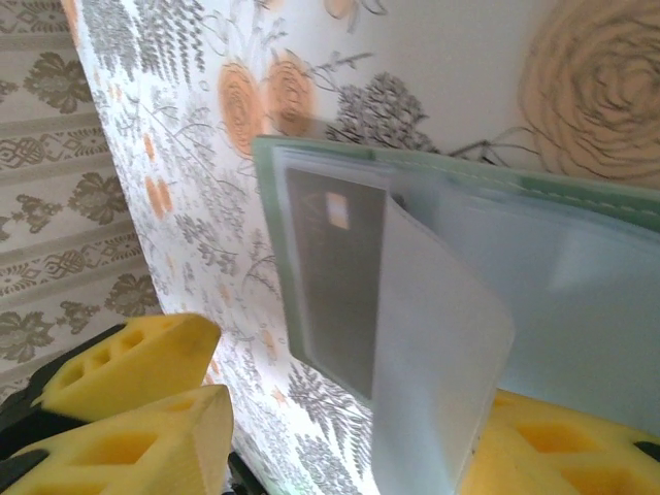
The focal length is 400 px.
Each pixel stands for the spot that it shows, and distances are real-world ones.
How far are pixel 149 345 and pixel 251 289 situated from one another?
0.291 feet

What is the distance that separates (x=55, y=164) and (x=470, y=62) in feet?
1.81

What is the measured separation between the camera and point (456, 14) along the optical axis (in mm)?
85

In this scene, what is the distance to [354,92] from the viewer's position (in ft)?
0.38

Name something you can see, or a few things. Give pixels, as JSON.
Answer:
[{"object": "lifted clear sleeve", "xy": [438, 341]}]

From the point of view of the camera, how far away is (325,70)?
0.12 meters

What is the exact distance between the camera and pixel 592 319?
78 millimetres

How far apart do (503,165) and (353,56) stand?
0.176 feet

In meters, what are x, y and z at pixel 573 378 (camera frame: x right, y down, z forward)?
(0.052, 0.028, 0.085)

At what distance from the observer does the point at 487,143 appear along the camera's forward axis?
0.09 m

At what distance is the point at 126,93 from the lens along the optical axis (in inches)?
12.54

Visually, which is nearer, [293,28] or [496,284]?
[496,284]

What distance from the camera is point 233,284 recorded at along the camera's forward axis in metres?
0.26

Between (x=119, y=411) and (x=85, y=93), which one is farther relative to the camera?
(x=85, y=93)

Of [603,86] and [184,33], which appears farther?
[184,33]

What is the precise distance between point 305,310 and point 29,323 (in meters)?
0.50

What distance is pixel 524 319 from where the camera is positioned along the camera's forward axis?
89 mm

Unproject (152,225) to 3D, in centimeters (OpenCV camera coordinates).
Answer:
(-18.1, -2.2, 40.1)
